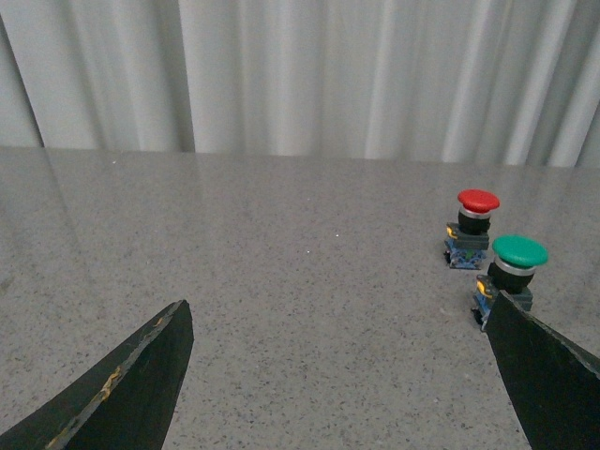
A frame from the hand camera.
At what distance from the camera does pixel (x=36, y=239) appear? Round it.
43 cm.
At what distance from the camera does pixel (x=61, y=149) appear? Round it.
73 cm.
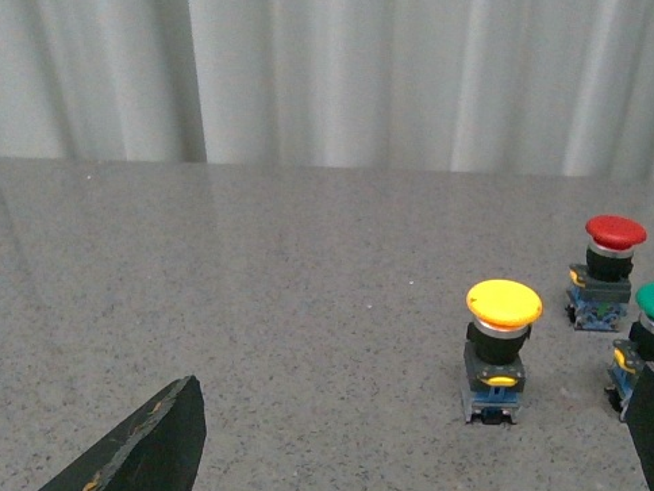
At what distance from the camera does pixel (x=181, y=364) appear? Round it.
35 cm.
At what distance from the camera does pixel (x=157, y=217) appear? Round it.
57 cm.
